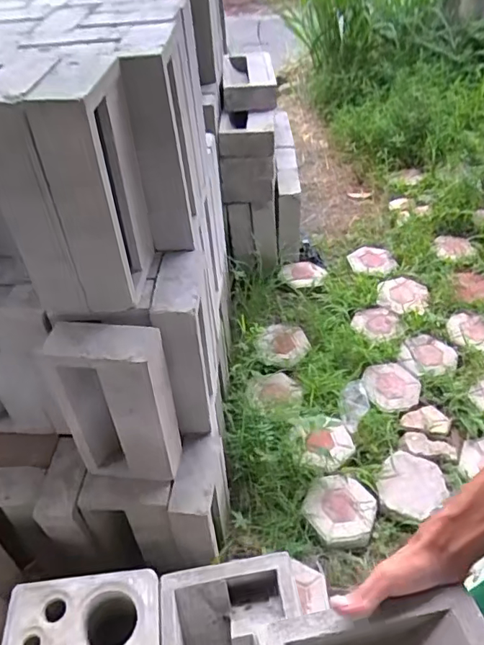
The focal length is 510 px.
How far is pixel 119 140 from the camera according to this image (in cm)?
88.9

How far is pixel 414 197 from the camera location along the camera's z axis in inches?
100.47

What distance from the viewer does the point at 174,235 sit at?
3.924ft

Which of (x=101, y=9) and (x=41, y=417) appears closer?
(x=101, y=9)

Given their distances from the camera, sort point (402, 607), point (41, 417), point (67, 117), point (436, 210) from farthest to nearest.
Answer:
point (436, 210) > point (41, 417) > point (67, 117) > point (402, 607)

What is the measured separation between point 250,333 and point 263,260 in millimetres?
330

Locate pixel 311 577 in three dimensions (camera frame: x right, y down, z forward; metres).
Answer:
(0.179, 0.658, 1.310)

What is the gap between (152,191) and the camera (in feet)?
3.493

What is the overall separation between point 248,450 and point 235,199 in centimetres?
96.8

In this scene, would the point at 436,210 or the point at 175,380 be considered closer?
the point at 175,380

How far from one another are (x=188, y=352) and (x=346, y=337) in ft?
3.147

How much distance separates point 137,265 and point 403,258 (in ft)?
4.928

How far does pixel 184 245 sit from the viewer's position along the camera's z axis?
1243 millimetres

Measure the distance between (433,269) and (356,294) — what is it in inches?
14.66

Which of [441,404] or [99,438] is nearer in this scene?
[99,438]

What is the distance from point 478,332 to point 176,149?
1338 mm

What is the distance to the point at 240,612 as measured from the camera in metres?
0.742

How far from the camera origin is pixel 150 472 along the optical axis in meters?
1.123

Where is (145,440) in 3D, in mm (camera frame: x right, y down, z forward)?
(-198, 241, 1041)

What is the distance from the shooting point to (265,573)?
0.765 metres

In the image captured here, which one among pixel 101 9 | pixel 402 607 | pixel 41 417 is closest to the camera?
pixel 402 607

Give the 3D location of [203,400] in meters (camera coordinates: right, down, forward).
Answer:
(-0.088, 0.179, 1.164)

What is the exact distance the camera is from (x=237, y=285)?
74.61 inches
